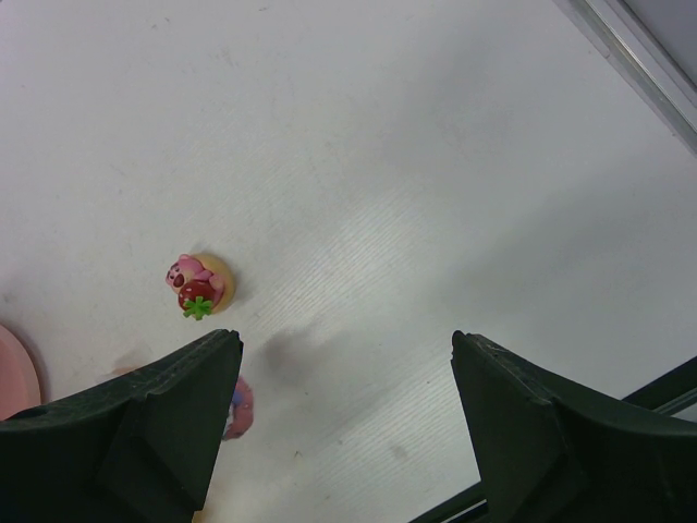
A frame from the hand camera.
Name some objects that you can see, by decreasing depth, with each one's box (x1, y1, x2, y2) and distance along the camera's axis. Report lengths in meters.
1. pink bear figurine: [166, 254, 224, 305]; 0.395 m
2. pink toy figurine: [166, 254, 235, 320]; 0.384 m

